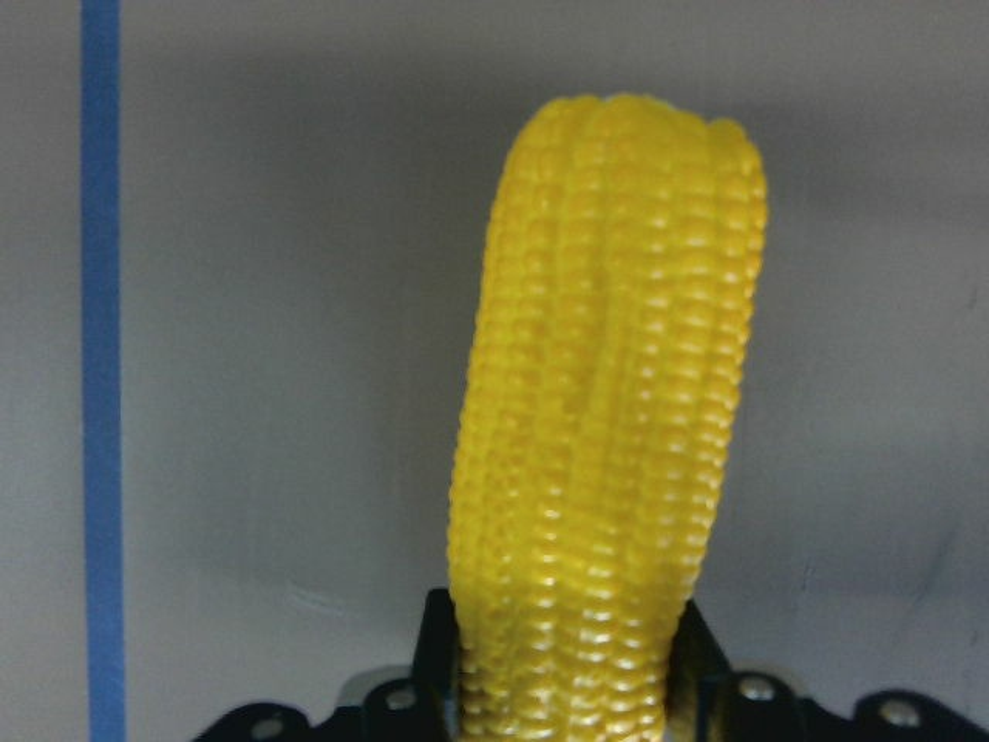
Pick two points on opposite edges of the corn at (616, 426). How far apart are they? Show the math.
Actual size ≈ 4.7 cm
Opposite edges: (464, 405), (729, 443)
Size in the image = √((729 - 464)² + (443 - 405)²) = 268 px
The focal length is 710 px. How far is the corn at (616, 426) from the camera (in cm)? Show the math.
Distance from the camera = focal length × actual size / size in the image = 710 × 4.7 / 268 = 12.5 cm
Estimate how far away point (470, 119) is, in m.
0.170
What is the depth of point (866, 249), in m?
0.169
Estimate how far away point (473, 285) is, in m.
0.173
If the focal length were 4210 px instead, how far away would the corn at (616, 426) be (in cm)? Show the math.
Distance from the camera = focal length × actual size / size in the image = 4210 × 4.7 / 268 = 73.8 cm
